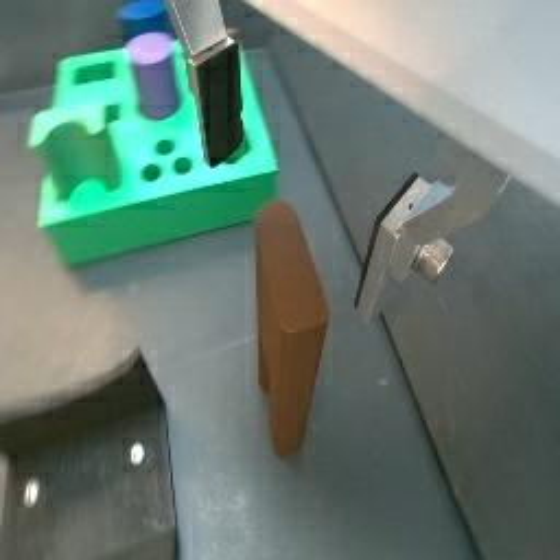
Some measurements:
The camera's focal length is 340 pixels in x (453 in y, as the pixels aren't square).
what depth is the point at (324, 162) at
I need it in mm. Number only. 413
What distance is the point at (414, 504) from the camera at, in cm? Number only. 25.8
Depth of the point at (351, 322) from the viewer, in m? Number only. 0.328
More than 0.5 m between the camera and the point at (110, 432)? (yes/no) No
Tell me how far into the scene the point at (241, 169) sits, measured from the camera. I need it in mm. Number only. 349
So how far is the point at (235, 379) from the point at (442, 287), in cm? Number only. 18.8
